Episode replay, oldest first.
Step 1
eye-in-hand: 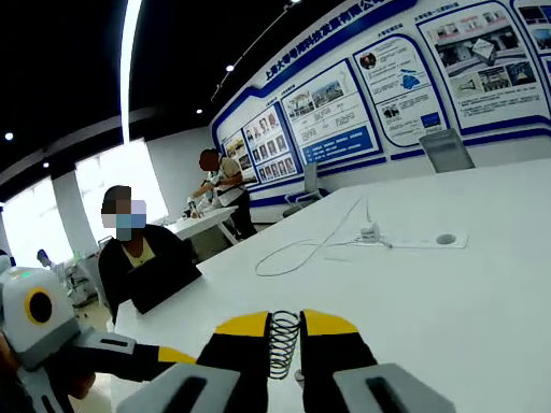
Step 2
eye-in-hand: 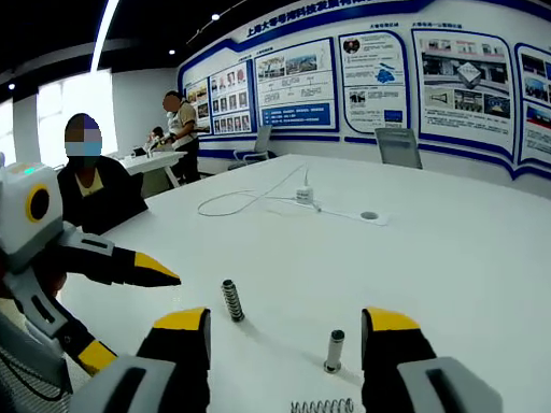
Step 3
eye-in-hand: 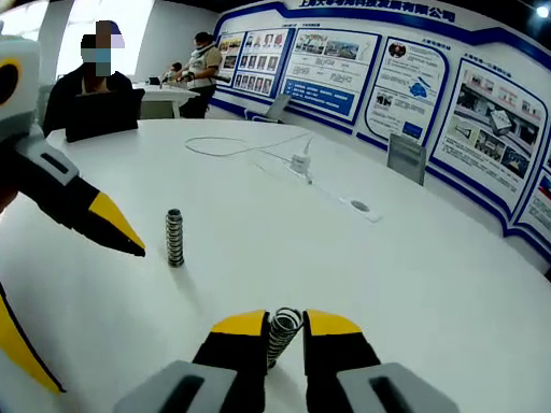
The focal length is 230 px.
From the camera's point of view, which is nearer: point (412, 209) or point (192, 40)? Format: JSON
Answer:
{"result": "point (412, 209)"}
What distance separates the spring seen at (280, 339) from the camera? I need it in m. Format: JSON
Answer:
{"result_m": 0.11}
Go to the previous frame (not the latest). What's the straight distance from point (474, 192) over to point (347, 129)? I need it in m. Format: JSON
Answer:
{"result_m": 1.79}
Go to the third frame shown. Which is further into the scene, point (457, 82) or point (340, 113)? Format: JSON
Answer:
{"result": "point (340, 113)"}
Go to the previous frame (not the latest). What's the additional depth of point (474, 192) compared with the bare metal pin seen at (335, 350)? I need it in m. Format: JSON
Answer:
{"result_m": 0.40}
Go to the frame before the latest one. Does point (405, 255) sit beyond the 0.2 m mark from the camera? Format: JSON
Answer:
{"result": true}
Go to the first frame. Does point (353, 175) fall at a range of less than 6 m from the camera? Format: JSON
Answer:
{"result": true}
